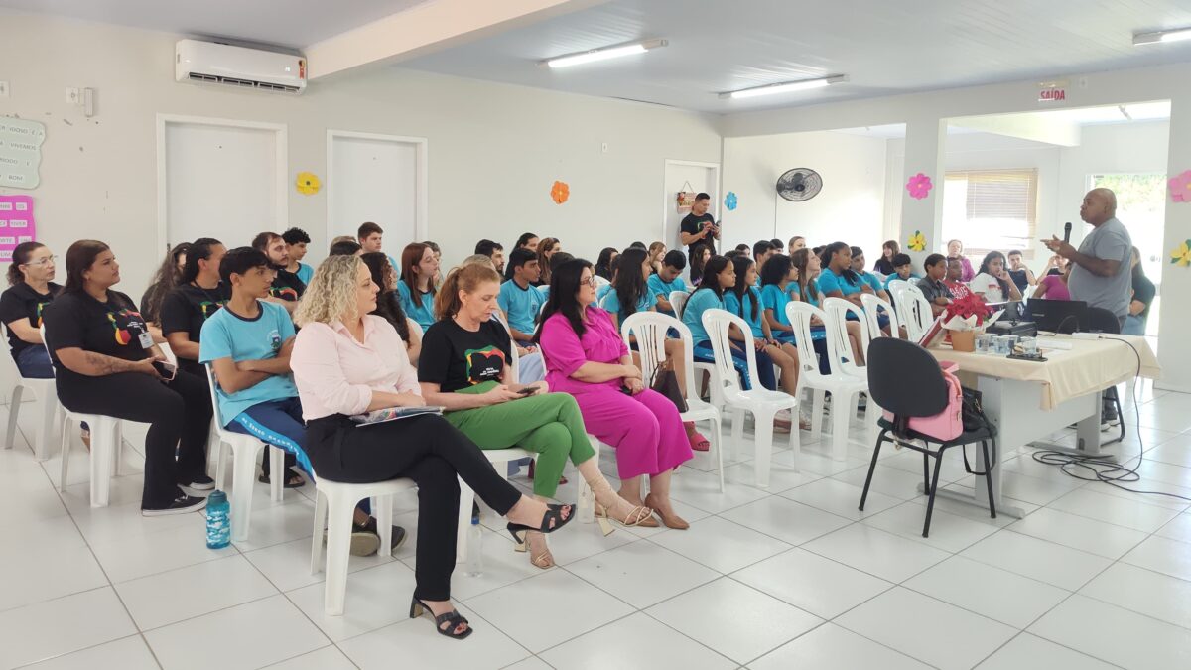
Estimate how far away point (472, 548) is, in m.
2.865
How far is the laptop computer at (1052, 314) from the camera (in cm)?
472.3
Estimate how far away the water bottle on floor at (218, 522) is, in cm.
299.6
